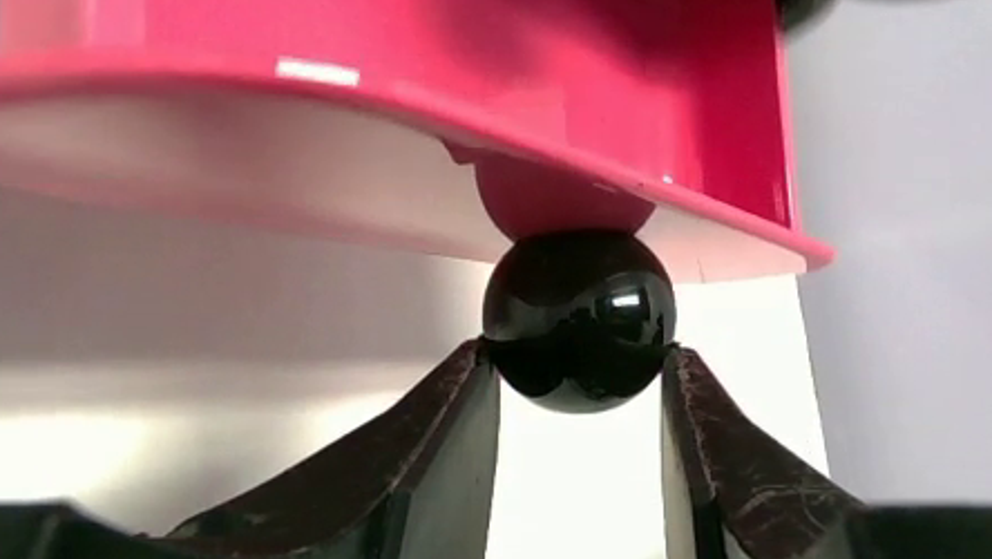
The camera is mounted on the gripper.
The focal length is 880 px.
Teleop here, how wide is the shiny black ball knob at (579, 309) so I can set the jaws in cm? -> approx. 2.9cm
Compute the depth of the shiny black ball knob at (579, 309) in camera coordinates. Answer in cm. -> approx. 12.7cm
